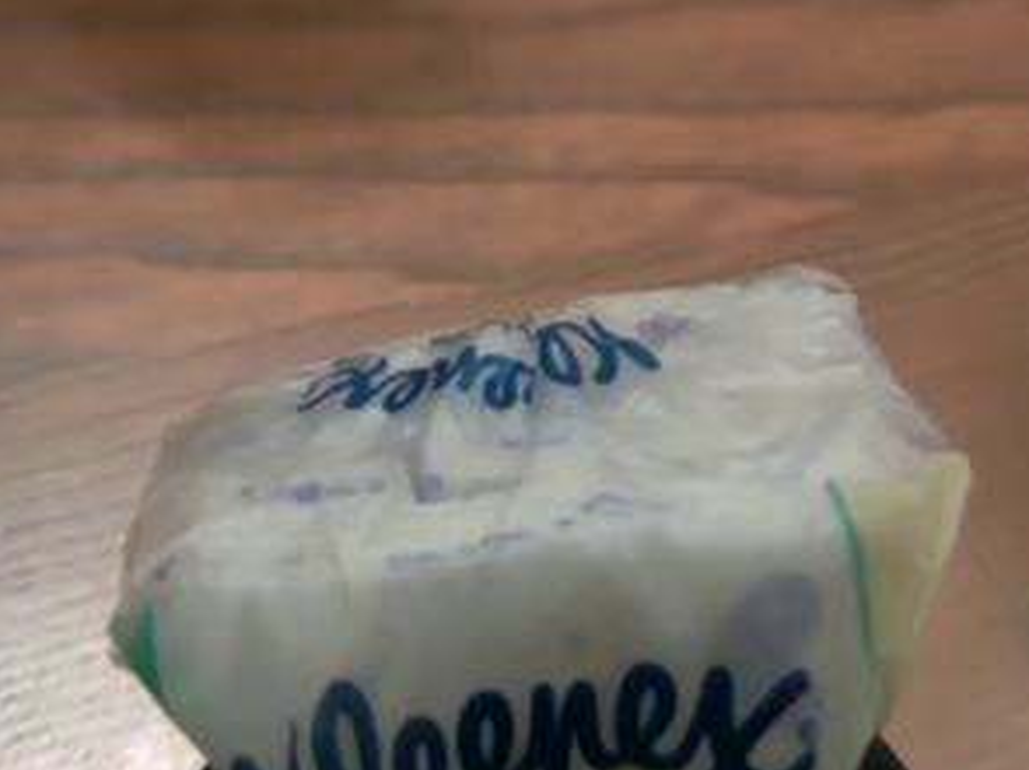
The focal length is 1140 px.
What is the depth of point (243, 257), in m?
0.216
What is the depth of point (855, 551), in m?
0.066
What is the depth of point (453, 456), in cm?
7.0
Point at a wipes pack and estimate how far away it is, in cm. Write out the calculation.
Pixel: (540, 551)
Edge pixels: (124, 579), (936, 579)
Size in pixels = 936 - 124 = 812 px
Actual size: about 4.9 cm
Distance = focal length * actual size / size in pixels = 1140 * 4.9 / 812 = 6.9 cm
